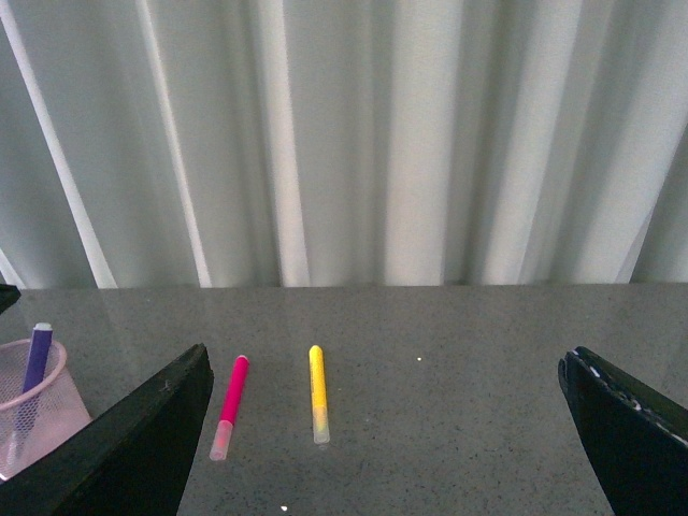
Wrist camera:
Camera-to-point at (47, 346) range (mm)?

372

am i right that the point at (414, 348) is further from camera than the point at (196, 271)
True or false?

false

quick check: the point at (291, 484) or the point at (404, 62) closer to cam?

point at (291, 484)

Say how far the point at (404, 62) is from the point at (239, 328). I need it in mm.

400

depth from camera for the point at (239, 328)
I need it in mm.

582

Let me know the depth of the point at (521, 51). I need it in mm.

512

